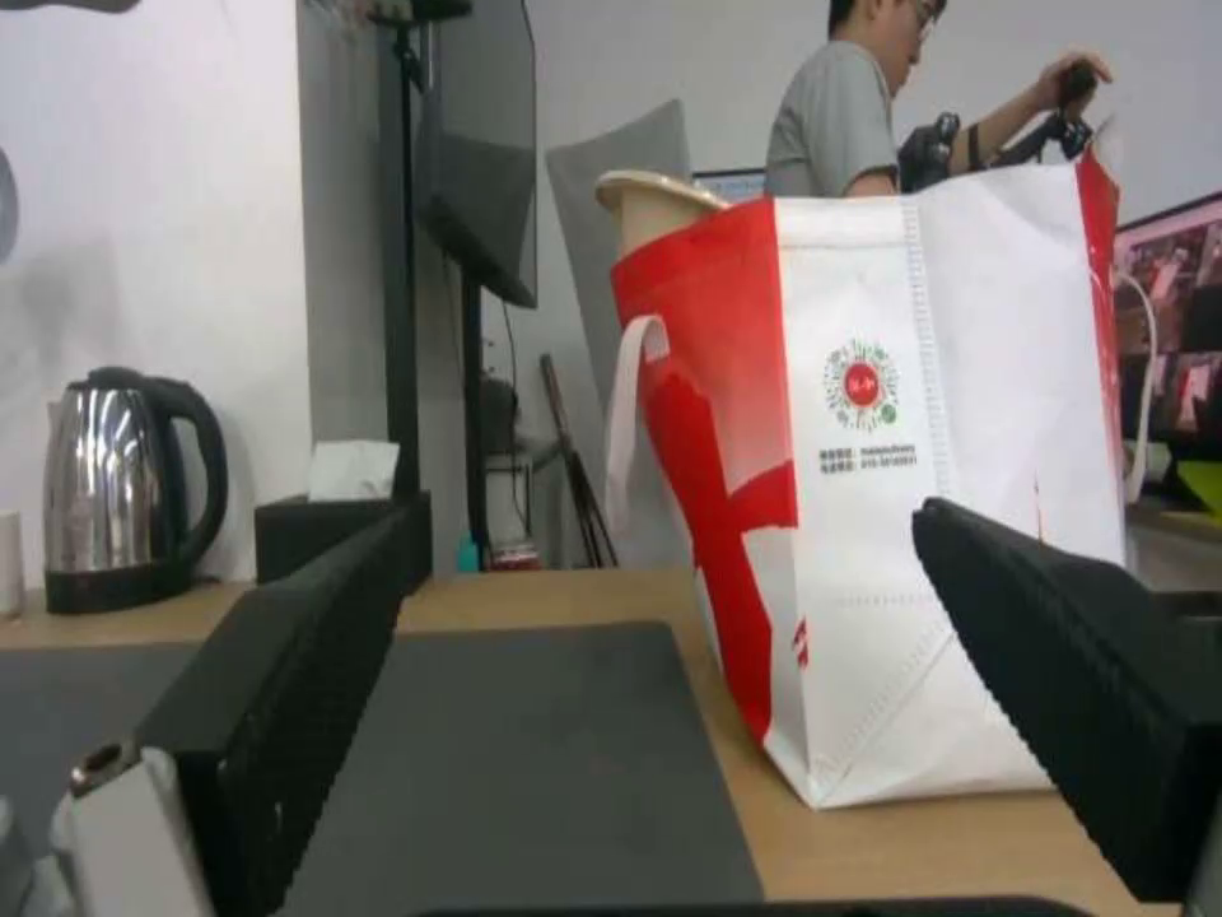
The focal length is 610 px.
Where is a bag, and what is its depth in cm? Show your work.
Pixel: (838, 364)
Edge pixels: (607, 487), (1120, 477)
Size in pixels = sqrt((1120 - 607)^2 + (487 - 477)^2) = 513 px
True size: about 32.8 cm
Depth = focal length * true size / size in pixels = 610 * 32.8 / 513 = 39.0 cm
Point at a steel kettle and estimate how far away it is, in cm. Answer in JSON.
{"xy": [121, 543], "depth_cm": 77.6}
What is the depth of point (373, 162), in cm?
111.6
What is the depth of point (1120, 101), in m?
2.652
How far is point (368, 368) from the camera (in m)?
1.097
